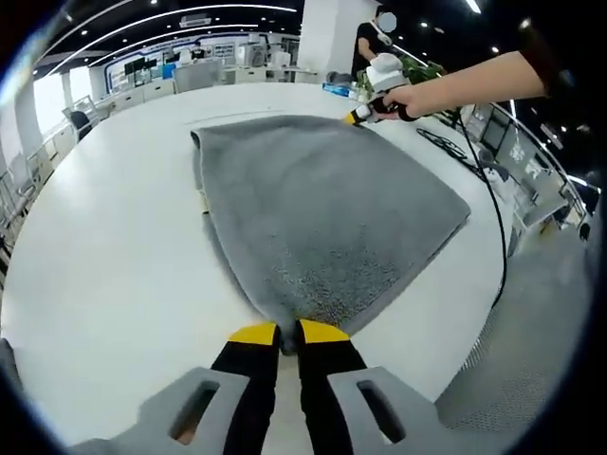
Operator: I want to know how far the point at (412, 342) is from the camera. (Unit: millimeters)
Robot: 118 mm.
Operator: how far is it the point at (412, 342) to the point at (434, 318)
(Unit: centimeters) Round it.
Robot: 4 cm.
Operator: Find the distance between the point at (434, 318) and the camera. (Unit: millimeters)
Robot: 131 mm.
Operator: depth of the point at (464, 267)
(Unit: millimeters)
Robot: 173 mm.
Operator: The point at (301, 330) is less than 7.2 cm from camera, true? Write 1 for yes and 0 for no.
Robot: 0
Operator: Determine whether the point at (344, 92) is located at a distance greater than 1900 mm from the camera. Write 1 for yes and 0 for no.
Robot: 0
